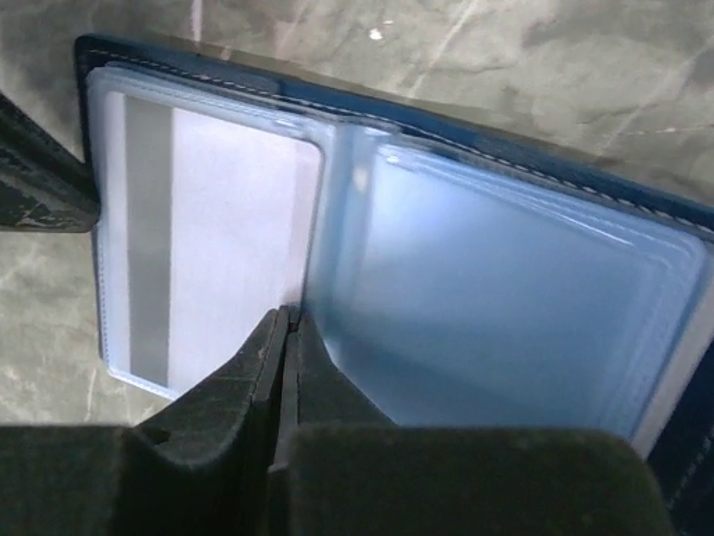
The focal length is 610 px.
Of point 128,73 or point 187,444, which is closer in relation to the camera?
point 187,444

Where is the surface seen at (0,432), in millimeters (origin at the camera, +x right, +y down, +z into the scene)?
(-20, 9, 32)

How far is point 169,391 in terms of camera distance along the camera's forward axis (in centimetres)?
17.7

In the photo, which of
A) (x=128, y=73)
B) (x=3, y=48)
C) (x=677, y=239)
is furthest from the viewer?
(x=3, y=48)

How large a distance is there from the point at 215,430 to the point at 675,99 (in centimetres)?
9.2

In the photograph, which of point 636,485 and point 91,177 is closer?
point 636,485

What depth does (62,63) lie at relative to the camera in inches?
6.07

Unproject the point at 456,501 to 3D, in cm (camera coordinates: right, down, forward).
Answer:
(0.5, 1.2, 3.2)

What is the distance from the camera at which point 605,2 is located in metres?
0.10

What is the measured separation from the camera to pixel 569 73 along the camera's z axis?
0.11m

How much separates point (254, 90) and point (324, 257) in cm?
4.1

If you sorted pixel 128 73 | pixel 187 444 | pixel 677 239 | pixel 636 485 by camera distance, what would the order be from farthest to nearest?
1. pixel 128 73
2. pixel 677 239
3. pixel 187 444
4. pixel 636 485

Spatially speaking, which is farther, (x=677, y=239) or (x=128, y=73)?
(x=128, y=73)

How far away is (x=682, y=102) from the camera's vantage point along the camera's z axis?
0.347 feet

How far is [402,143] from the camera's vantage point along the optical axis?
4.84 inches

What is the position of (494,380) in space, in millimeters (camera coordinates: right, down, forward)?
(30, 24, 136)

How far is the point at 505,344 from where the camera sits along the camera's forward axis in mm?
131

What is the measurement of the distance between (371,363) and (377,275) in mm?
23

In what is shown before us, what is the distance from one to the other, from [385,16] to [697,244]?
0.233ft

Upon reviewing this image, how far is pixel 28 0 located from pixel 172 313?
0.298 feet

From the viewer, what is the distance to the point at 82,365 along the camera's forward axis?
20.4cm

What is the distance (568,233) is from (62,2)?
0.438 feet

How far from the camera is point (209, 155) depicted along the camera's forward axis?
0.14m
